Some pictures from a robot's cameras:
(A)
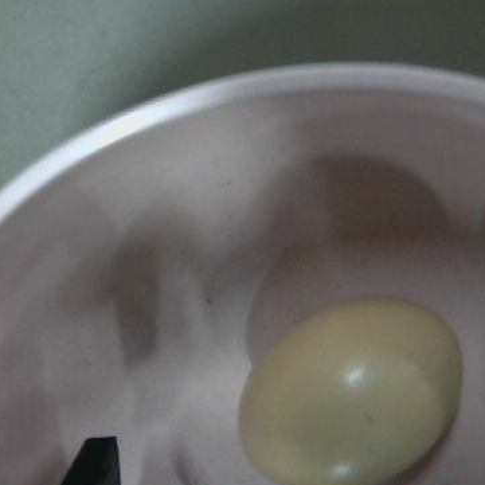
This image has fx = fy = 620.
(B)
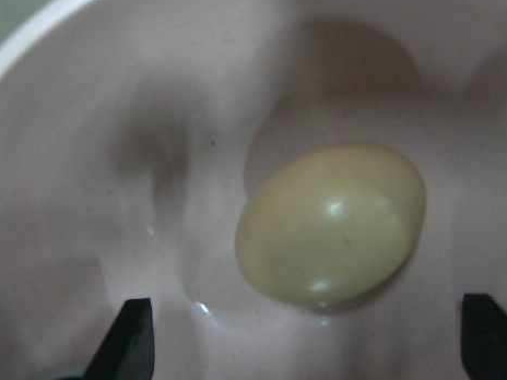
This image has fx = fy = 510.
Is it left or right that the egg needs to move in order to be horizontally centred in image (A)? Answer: Left
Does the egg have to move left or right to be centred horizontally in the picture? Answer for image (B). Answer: Left
